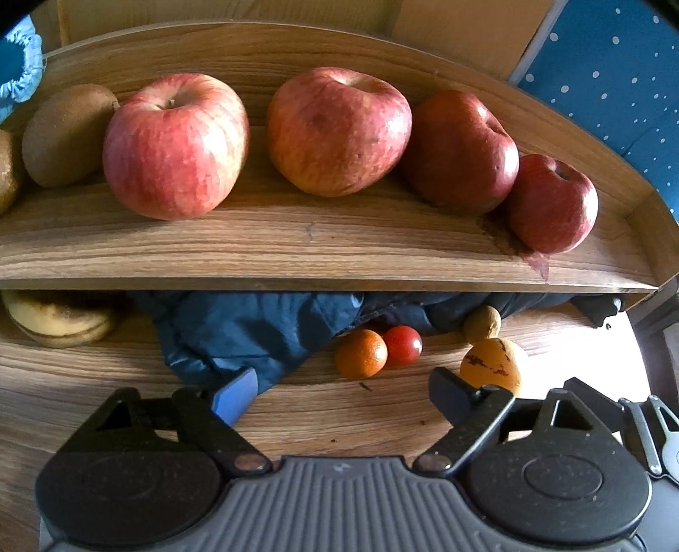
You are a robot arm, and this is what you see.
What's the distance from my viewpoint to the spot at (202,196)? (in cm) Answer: It's 10.3 centimetres away.
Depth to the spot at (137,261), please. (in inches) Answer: 4.3 inches.
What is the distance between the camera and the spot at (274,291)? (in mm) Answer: About 137 millimetres.
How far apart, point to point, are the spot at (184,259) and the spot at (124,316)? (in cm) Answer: That's roughly 8.3 centimetres.
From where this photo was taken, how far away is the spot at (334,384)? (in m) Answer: Estimated at 0.175 metres.
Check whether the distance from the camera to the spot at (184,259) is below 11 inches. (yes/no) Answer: Yes.
